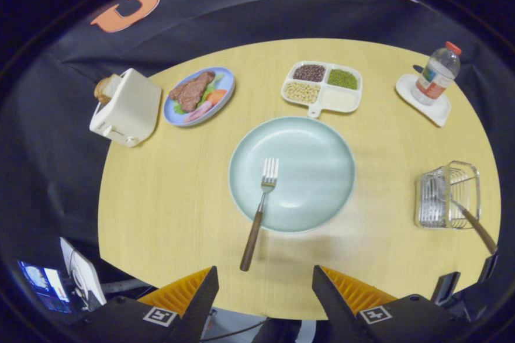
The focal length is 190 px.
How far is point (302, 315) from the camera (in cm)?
25.4
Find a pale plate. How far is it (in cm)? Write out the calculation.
Pixel: (297, 139)
Opposite edges: (228, 174), (355, 174)
Apparent size = 355 − 228 = 127 px
Physical size ≈ 20.6 cm
Distance from the camera = focal length × physical size / apparent size = 190 × 20.6 / 127 = 30.8 cm
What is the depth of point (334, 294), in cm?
9.6
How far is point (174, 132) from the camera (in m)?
0.393
